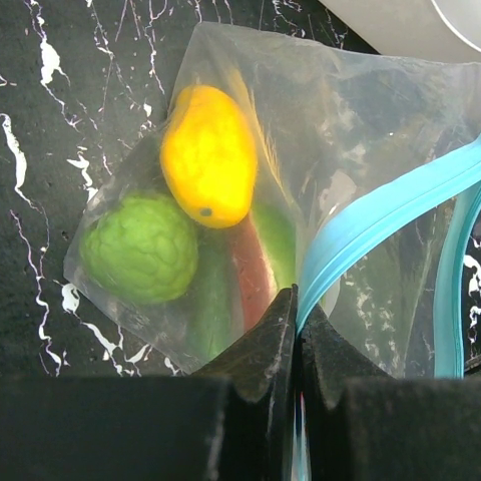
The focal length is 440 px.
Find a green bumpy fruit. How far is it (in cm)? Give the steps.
Position in the image: (138, 245)
Edges: (105, 288), (188, 216)
Apparent size = √((188 − 105)² + (288 − 216)²) = 110 px
True size ≈ 7.5 cm
Depth = focal length × true size / apparent size = 440 × 7.5 / 110 = 30.0 cm
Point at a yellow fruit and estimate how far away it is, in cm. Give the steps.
Position in the image: (209, 144)
Edges: (160, 156), (256, 156)
Apparent size = 256 − 160 = 96 px
True size ≈ 5.9 cm
Depth = focal length × true size / apparent size = 440 × 5.9 / 96 = 27.0 cm
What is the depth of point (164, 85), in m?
0.322
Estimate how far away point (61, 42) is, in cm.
29.3
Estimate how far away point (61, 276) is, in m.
0.299
